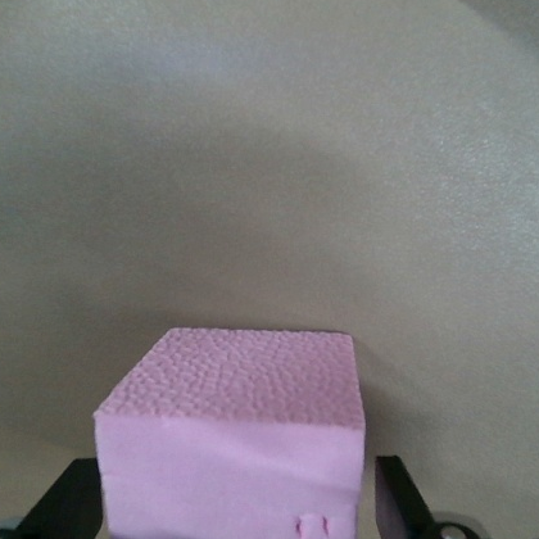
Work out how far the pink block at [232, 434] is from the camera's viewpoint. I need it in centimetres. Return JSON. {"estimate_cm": 10}
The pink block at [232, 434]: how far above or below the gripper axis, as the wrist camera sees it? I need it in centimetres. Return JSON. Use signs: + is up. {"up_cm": 4}
